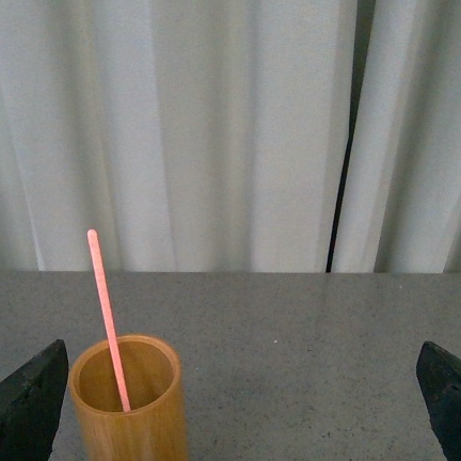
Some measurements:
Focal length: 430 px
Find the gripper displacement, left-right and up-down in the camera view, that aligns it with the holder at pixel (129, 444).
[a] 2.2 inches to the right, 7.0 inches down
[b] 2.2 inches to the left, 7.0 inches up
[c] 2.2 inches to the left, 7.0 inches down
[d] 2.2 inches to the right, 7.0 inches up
c

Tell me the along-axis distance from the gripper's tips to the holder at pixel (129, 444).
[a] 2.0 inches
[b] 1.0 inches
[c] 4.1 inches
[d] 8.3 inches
c

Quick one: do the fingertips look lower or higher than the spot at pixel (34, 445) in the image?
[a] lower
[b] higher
b

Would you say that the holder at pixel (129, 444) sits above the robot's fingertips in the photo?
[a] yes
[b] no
b

